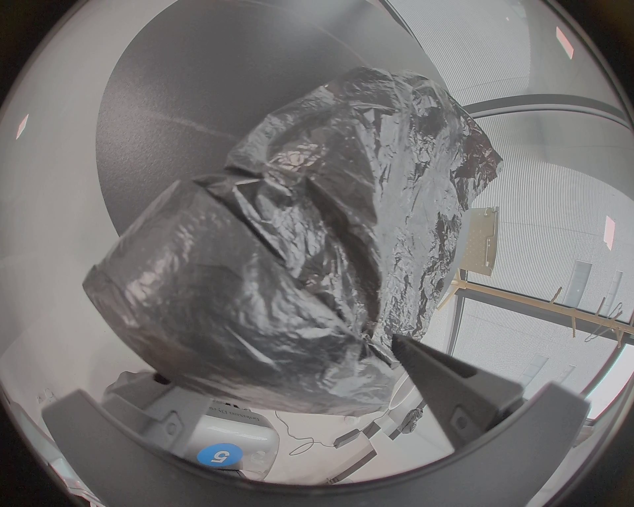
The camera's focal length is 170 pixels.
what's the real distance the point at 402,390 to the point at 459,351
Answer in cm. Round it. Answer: Straight line: 179 cm.
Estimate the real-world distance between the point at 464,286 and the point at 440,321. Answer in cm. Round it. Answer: roughly 52 cm
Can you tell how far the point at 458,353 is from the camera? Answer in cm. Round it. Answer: The depth is 157 cm.
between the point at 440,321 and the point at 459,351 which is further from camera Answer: The point at 459,351, it's more distant.
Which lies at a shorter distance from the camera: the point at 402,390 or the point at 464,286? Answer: Pretty sure it's the point at 402,390.
